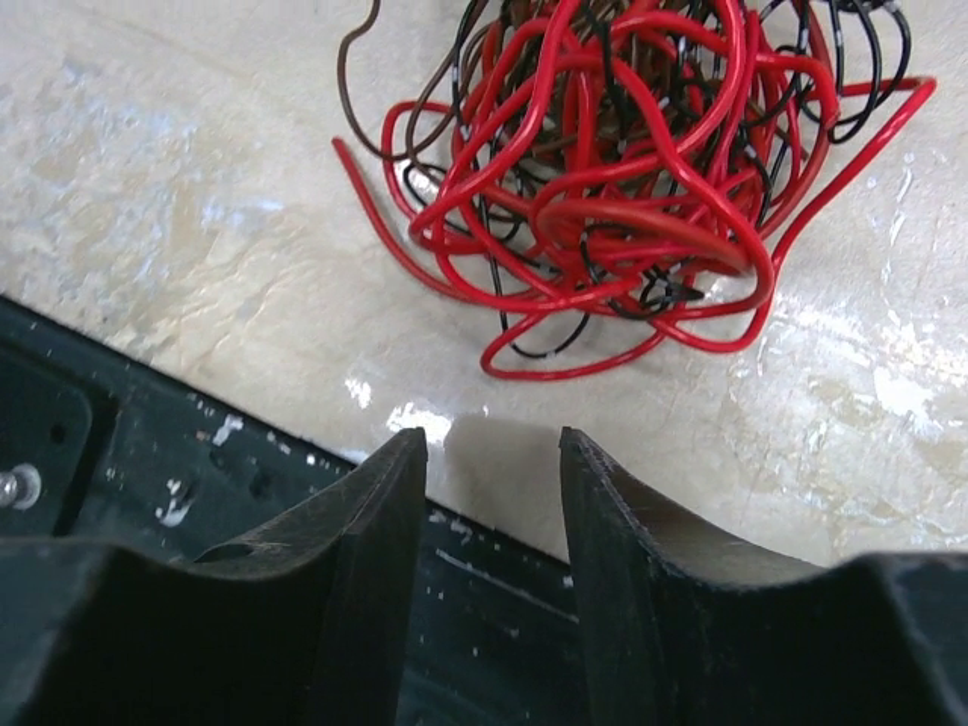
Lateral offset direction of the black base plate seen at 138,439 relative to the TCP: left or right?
Left
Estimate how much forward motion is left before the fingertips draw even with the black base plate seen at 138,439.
0.8 in
